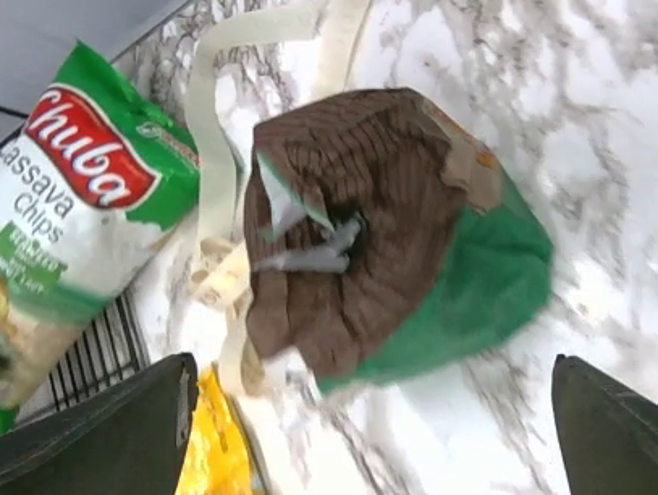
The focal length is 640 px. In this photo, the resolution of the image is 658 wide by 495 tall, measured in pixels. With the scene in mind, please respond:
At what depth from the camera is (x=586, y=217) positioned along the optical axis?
13.88 inches

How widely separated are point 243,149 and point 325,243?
8.61 inches

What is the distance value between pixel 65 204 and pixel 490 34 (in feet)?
1.001

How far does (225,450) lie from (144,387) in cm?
35.5

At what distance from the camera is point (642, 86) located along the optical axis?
1.127 ft

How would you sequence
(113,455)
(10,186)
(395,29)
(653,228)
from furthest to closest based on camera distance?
1. (10,186)
2. (395,29)
3. (653,228)
4. (113,455)

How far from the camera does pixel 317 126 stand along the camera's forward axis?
0.283 m

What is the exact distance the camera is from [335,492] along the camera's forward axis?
1.378ft

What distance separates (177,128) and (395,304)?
0.290m

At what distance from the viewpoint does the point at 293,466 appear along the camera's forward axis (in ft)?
1.444

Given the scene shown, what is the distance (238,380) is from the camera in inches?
17.86

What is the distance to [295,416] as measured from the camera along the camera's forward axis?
0.444 m

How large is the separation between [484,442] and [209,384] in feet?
0.691

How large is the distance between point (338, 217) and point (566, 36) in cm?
19.5

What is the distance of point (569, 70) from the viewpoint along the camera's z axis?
1.202ft

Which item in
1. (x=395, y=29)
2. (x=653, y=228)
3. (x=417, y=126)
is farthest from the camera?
(x=395, y=29)

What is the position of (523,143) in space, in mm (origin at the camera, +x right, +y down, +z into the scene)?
(117, -63, 377)

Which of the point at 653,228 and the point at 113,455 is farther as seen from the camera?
the point at 653,228

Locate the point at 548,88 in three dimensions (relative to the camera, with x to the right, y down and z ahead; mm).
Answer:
(131, -95, 372)

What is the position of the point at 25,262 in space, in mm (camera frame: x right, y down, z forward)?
(-207, 11, 456)

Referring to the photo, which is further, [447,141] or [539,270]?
[539,270]

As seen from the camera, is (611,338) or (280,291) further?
(611,338)

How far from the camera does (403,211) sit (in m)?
0.283
